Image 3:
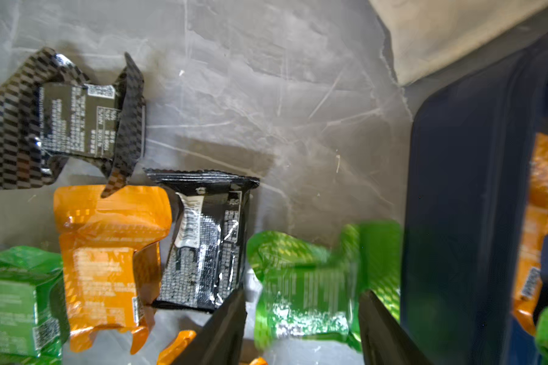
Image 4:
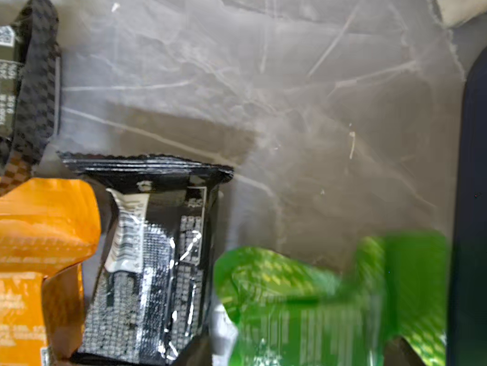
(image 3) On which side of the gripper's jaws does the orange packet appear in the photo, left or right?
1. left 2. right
1
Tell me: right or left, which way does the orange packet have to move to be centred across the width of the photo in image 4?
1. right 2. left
1
